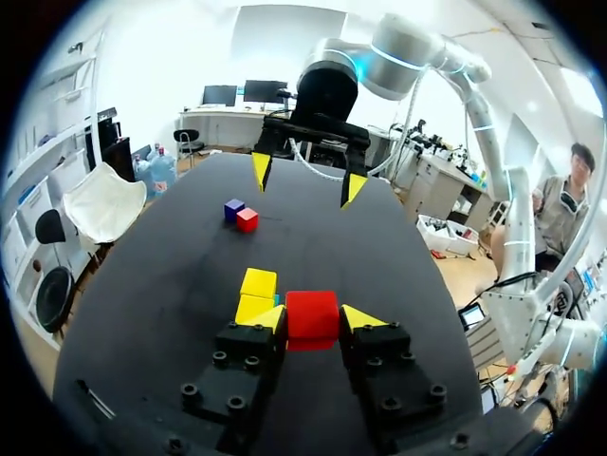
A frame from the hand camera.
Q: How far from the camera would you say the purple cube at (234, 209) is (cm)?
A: It's 36.1 cm away.
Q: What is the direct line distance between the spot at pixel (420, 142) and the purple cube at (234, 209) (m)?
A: Just about 2.196 m.
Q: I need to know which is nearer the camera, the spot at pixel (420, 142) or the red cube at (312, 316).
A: The red cube at (312, 316), by the look of it.
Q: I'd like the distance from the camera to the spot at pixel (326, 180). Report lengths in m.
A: 0.616 m, roughly.
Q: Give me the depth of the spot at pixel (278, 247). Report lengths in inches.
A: It's about 13.8 in away.
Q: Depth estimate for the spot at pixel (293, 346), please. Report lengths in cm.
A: Its depth is about 11.2 cm.
